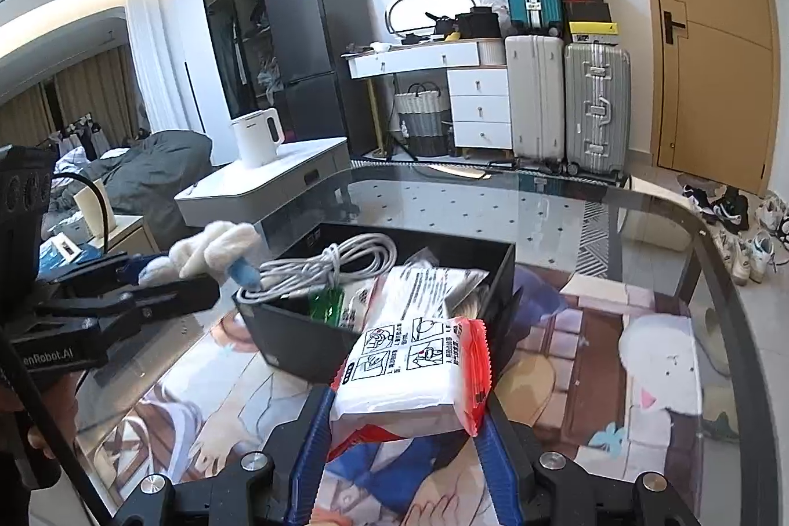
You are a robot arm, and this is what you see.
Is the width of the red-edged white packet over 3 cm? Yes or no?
Yes.
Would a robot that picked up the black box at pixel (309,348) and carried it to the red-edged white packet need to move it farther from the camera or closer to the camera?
Closer.
